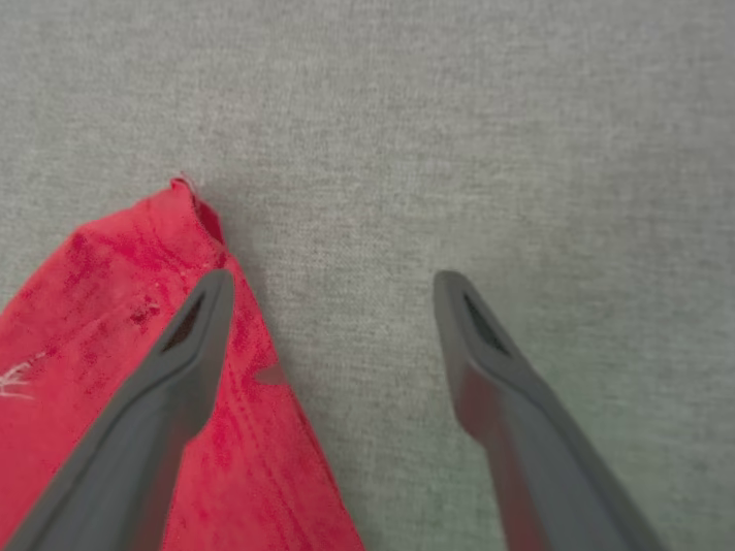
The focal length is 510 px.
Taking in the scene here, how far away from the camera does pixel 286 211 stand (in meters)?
0.147

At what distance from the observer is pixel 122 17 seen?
0.175 meters

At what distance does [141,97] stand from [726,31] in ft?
0.594

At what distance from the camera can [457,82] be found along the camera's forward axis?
15.2cm

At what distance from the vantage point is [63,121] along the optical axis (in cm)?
16.5

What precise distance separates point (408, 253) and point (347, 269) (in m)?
0.017

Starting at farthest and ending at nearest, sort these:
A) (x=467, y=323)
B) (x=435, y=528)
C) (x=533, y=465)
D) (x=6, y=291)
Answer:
(x=6, y=291) → (x=435, y=528) → (x=467, y=323) → (x=533, y=465)

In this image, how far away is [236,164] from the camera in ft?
0.500

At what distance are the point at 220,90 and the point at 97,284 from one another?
2.89 inches

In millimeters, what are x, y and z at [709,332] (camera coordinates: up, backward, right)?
(-14, -129, 83)

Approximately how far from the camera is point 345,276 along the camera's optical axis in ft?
0.461

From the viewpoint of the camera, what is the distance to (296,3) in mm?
166

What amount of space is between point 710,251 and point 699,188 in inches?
0.68

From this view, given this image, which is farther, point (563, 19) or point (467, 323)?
point (563, 19)

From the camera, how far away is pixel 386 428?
0.130m

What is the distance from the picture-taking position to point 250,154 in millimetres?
153

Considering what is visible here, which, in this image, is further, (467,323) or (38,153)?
(38,153)

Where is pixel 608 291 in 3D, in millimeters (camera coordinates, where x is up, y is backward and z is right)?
(-4, -133, 61)

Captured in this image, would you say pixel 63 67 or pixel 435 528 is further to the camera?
pixel 63 67

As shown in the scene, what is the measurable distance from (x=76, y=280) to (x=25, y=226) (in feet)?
0.131

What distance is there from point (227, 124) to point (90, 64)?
63 mm

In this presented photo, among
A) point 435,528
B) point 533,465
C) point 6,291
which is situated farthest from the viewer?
point 6,291

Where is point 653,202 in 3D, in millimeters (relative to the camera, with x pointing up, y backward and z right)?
(19, -137, 75)
